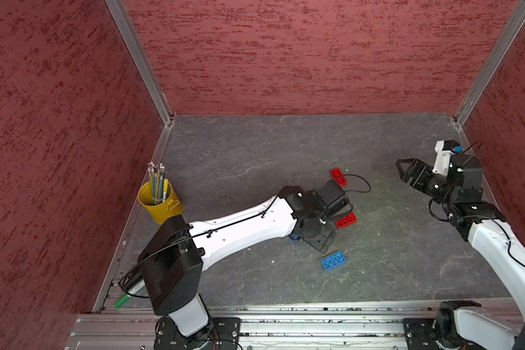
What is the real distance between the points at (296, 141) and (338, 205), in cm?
53.9
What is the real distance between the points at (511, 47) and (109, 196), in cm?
132.9
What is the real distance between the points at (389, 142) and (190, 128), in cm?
77.3
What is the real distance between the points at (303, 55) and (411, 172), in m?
0.54
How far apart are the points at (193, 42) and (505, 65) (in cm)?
103.9
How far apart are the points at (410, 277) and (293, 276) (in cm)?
32.5
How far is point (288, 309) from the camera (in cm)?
81.9
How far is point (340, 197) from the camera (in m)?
0.65
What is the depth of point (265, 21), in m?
0.95
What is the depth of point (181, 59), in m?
1.07
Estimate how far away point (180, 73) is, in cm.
111.5
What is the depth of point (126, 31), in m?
0.96
